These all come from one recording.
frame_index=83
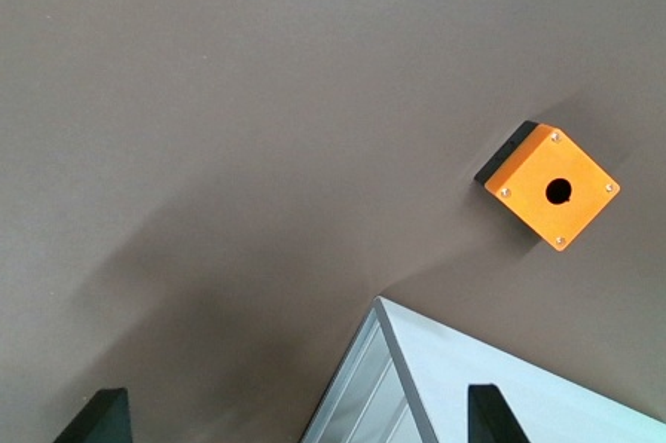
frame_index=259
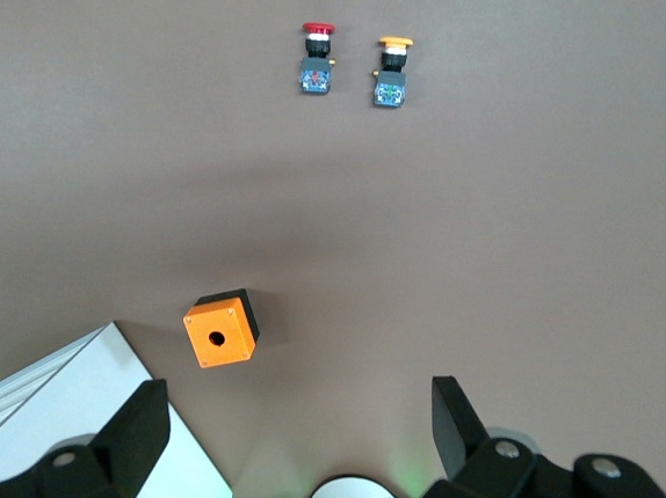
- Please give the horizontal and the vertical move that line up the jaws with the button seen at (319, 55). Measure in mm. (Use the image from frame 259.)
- Right 2mm, then up 212mm
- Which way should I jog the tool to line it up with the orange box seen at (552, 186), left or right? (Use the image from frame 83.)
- Right
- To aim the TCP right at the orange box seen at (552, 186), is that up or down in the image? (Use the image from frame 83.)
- Up
